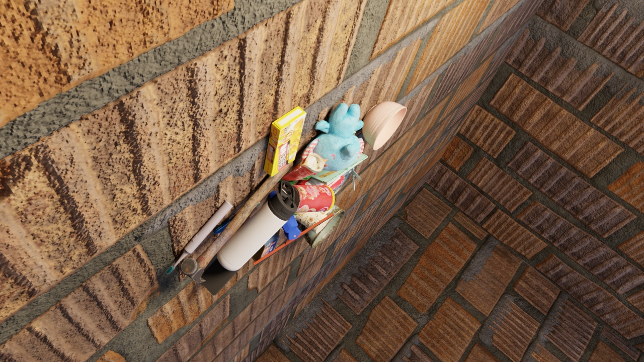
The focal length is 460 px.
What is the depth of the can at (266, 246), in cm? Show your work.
Edges: (279, 234), (253, 260)
True size across the view: about 9.9 cm
Size in the image = sqrt((279 - 253)^2 + (260 - 234)^2) = 37 px
Distance = focal length * true size / size in the image = 460 * 9.9 / 37 = 123.1 cm
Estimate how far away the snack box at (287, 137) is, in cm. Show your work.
Edges: (290, 110), (274, 175)
True size across the view: about 13.6 cm
Size in the image = sqrt((290 - 274)^2 + (175 - 110)^2) = 67 px
Distance = focal length * true size / size in the image = 460 * 13.6 / 67 = 93.4 cm
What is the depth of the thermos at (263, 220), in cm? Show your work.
Edges: (295, 188), (224, 268)
True size across the view: about 24.8 cm
Size in the image = sqrt((295 - 224)^2 + (268 - 188)^2) = 107 px
Distance = focal length * true size / size in the image = 460 * 24.8 / 107 = 106.6 cm
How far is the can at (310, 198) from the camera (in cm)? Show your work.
Edges: (292, 185), (334, 204)
True size across the view: about 11.2 cm
Size in the image = sqrt((334 - 292)^2 + (204 - 185)^2) = 46 px
Distance = focal length * true size / size in the image = 460 * 11.2 / 46 = 112.0 cm
